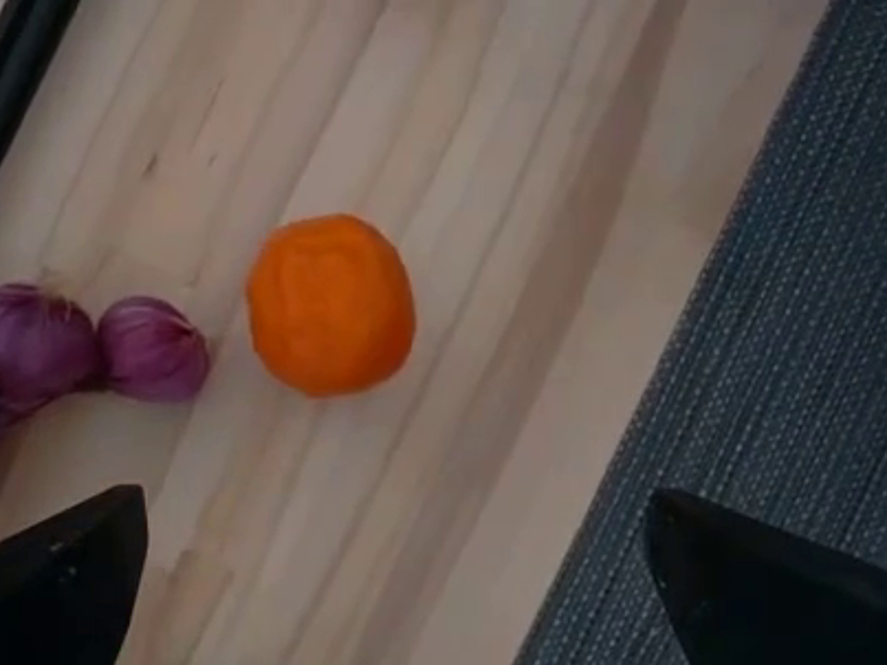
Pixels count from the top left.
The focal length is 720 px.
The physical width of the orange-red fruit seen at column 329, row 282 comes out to 0.064 m.
